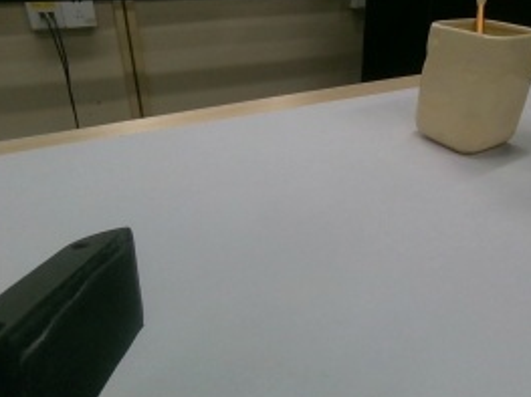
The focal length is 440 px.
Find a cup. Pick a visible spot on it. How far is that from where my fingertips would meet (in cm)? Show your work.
Where the fingertips would meet: pixel (345, 239), depth ≈ 11.2 cm
Cup: pixel (479, 65), depth ≈ 37.6 cm
Ahead = object depth - fingertip depth = 37.6 - 11.2 = 26.4 cm
Right of the fingertips ≈ 14.1 cm
Down from the fingertips ≈ -13.5 cm
Distance = sqrt(ahead^2 + right^2 + down^2) = sqrt(26.4^2 + 14.1^2 + (-13.5)^2) = 32.8 cm
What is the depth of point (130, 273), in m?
0.08
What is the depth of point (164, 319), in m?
0.23
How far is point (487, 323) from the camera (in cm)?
23.8
